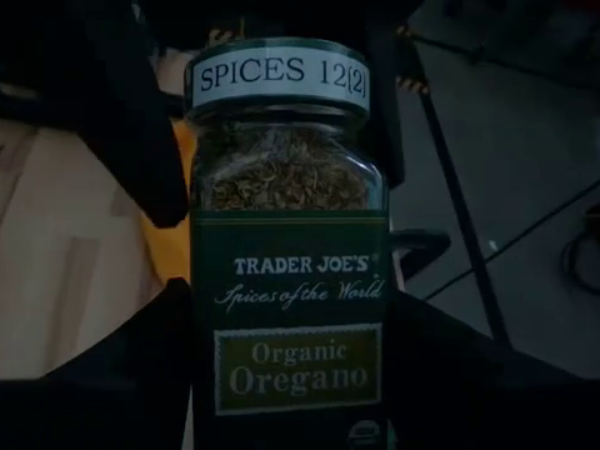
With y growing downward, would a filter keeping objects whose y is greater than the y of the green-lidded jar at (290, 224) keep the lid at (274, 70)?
no
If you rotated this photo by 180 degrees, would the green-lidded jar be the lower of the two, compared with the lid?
no
